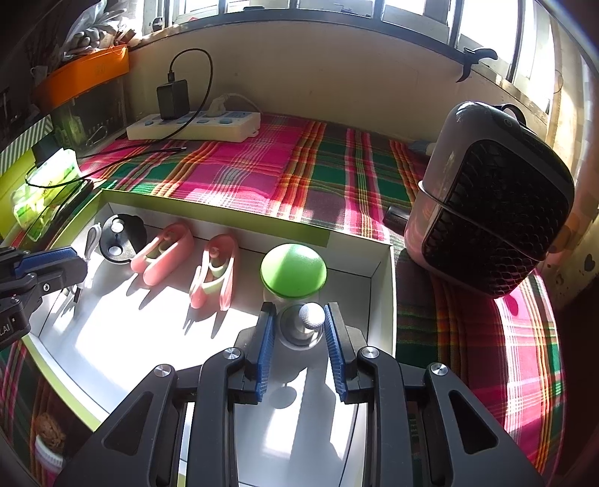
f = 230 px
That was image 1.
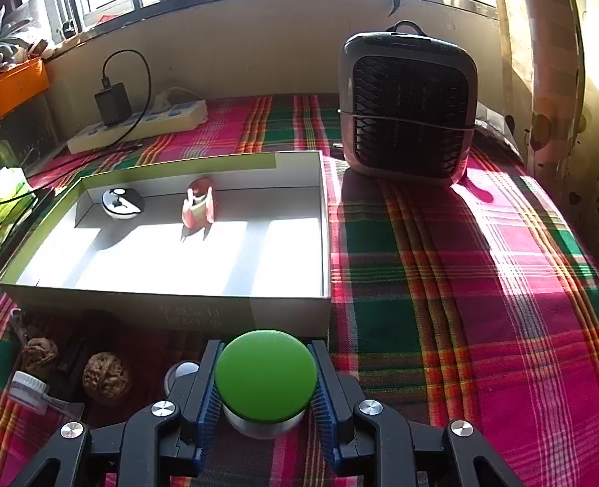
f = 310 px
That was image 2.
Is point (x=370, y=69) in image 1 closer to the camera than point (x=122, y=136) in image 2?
yep
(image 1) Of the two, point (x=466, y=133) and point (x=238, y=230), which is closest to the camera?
point (x=466, y=133)
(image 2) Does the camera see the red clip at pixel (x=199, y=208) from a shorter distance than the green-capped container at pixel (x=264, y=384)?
nope
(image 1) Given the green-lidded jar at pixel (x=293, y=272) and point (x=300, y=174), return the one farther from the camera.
point (x=300, y=174)
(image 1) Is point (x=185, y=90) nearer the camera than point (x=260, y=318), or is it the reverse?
point (x=260, y=318)
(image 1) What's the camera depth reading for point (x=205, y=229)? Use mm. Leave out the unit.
151
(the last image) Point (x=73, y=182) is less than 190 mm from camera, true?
nope
